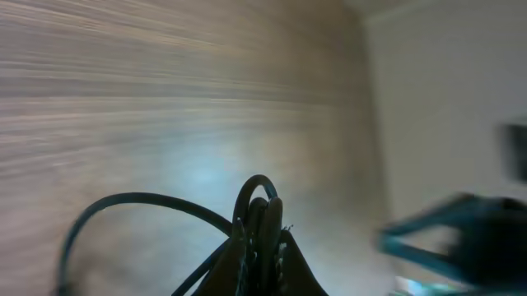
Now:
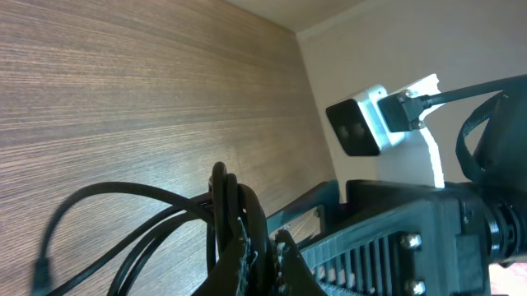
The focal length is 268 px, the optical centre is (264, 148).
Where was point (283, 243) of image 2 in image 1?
on the gripper
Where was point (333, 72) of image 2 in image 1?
[402, 66]
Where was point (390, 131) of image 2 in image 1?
out of view
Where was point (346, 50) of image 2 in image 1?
[422, 43]
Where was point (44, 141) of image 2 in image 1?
[103, 94]
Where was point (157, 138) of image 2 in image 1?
[215, 110]
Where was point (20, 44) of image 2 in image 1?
out of view
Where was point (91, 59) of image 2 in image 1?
[160, 13]
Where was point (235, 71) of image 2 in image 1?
[300, 50]
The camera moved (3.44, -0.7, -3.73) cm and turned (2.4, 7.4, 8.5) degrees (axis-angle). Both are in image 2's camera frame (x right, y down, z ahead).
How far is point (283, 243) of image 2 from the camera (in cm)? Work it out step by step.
Match in image 1: it moves with the camera, so can't triangulate
Depth ≈ 8.0 cm
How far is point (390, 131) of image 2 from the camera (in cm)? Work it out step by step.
Match in image 1: out of view, so can't triangulate
Depth ≈ 16.2 cm
